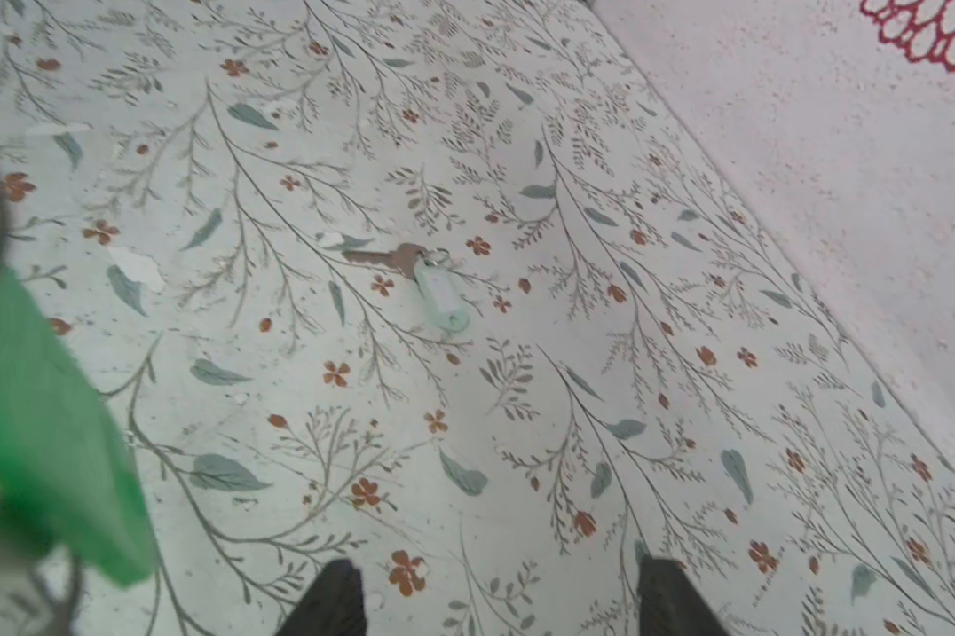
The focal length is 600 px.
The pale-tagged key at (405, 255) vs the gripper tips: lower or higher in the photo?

In the photo, the pale-tagged key at (405, 255) appears higher than the gripper tips.

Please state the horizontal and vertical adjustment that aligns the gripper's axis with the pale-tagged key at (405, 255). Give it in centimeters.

It's 5.5 centimeters left and 7.7 centimeters down in the gripper's frame.

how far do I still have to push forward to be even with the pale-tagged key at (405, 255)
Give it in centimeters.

About 26.3 centimeters, forward only.

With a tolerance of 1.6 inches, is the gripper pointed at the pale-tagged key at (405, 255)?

no

